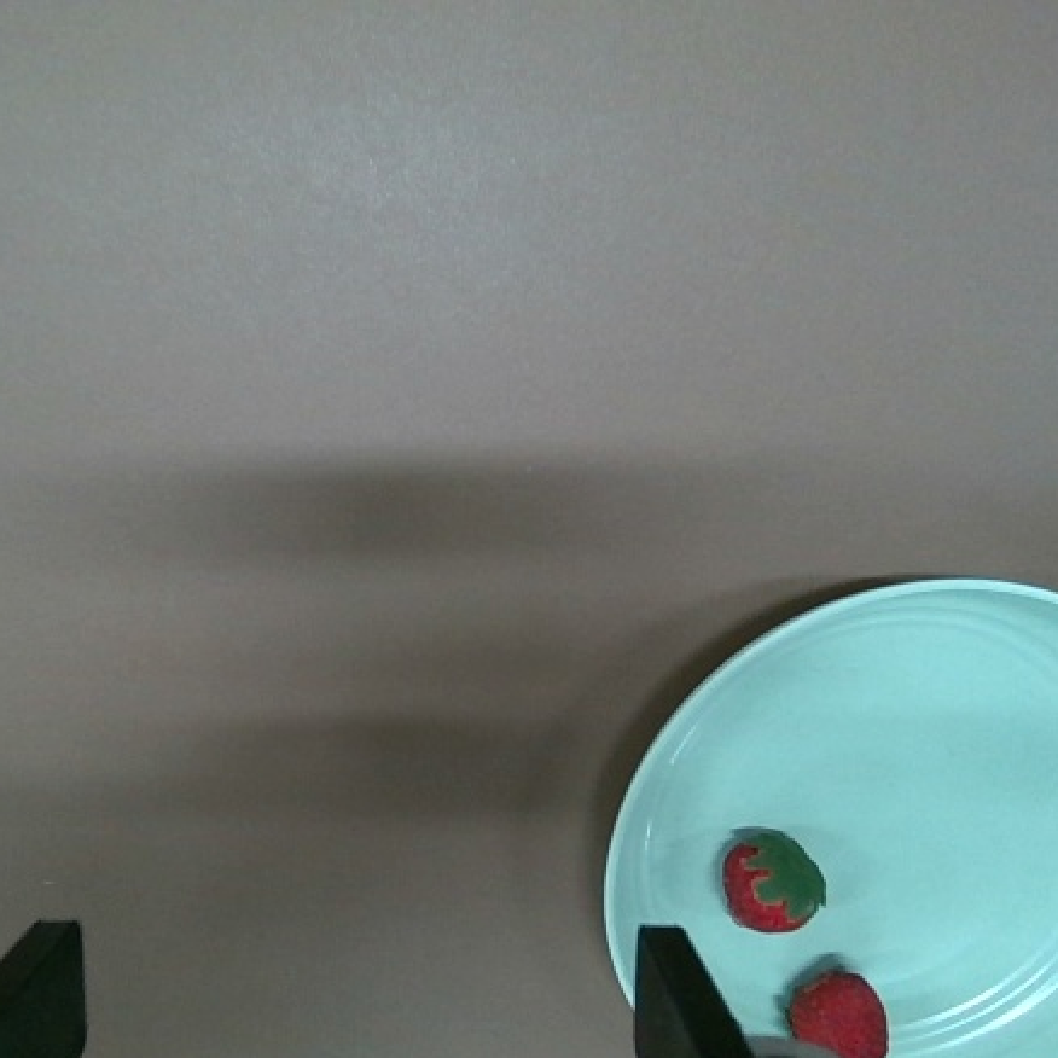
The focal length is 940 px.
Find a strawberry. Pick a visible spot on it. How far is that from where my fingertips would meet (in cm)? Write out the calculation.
Where the fingertips would meet: at (361, 944), depth ≈ 16.4 cm
Strawberry: at (776, 887), depth ≈ 29.1 cm
Ahead = object depth - fingertip depth = 29.1 - 16.4 = 12.7 cm
Right of the fingertips ≈ 12.2 cm
Down from the fingertips ≈ 3.1 cm
Distance = √(ahead² + right² + down²) = √(12.7² + 12.2² + 3.1²) = 17.9 cm
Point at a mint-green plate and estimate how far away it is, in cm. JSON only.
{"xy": [969, 742], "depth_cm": 30.8}
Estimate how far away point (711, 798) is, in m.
0.310
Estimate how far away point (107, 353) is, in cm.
27.3
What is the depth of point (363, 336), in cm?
27.4
